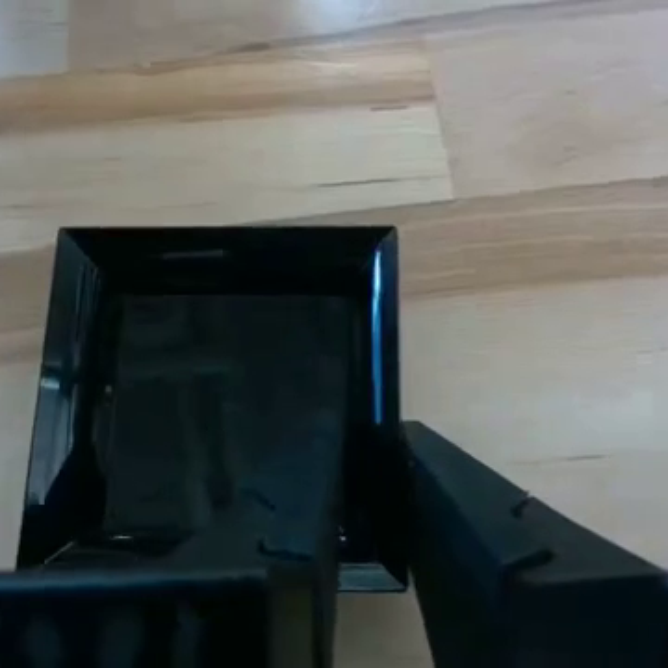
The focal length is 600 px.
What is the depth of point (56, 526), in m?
0.10
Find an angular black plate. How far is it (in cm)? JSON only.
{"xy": [223, 334], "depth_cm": 11.5}
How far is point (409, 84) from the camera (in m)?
0.14
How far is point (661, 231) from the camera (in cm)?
12.5
